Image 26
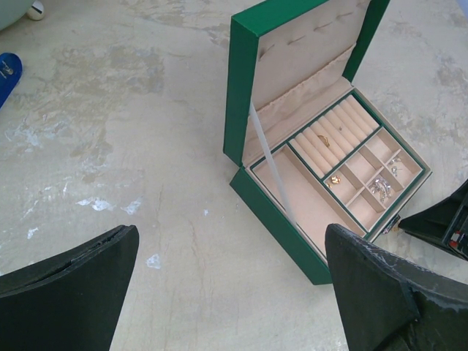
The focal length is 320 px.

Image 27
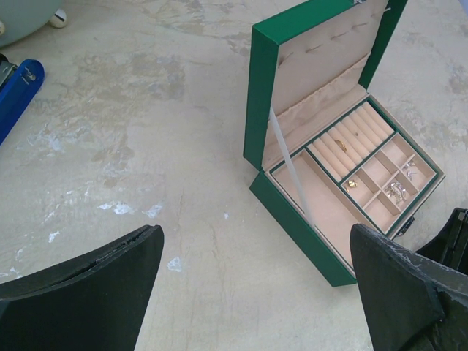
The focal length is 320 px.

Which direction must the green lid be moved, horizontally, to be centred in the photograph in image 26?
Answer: left
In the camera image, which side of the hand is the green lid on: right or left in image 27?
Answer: right
